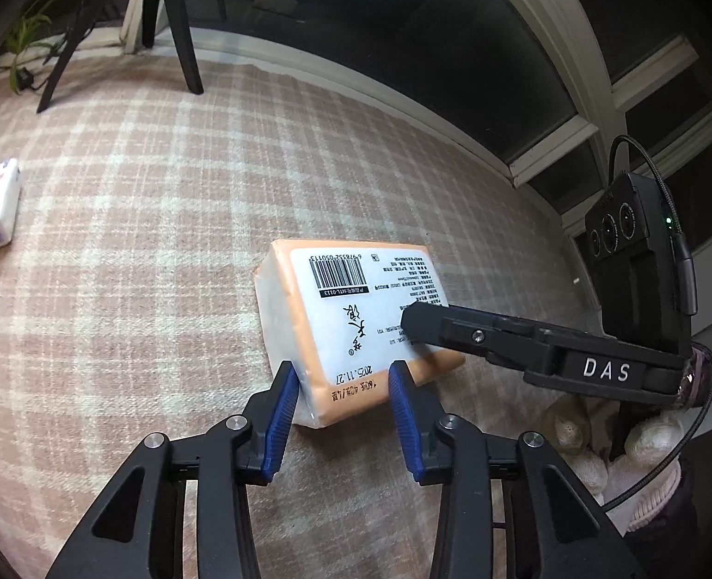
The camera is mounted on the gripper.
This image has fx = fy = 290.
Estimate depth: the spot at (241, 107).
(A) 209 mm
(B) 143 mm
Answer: A
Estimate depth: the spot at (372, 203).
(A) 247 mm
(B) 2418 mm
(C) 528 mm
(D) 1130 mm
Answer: A
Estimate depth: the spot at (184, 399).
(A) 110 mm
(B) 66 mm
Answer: A
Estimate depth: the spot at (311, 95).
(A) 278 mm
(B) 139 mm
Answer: A
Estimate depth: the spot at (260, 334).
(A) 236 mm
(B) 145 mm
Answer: B
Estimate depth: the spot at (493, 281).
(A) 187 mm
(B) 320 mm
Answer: B
